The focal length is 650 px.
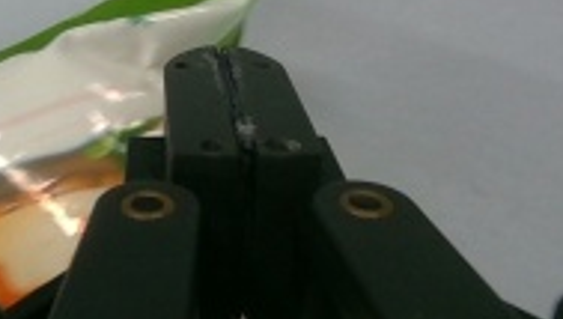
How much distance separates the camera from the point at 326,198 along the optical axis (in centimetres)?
7.7

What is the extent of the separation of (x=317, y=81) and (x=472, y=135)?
0.123ft

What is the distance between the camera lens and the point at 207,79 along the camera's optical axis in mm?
97

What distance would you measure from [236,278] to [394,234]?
0.077 feet

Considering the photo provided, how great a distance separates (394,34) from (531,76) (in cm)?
3.2

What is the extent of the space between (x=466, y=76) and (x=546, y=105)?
1.8cm

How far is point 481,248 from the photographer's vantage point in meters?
0.150

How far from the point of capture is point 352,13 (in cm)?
16.6

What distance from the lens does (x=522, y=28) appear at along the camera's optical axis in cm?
16.4

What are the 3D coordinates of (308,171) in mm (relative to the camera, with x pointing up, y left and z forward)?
(-1, -3, 81)

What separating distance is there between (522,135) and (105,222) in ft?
0.377

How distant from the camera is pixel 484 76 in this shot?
161 millimetres

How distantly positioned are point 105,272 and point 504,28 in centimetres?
13.1

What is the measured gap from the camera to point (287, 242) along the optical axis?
0.273 ft

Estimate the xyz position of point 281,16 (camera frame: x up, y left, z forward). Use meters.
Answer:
(0.037, 0.000, 0.167)

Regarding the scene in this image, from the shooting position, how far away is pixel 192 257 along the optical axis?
66 mm

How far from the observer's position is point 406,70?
16.2cm

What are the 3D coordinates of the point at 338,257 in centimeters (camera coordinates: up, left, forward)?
(-1.0, -0.5, 7.0)
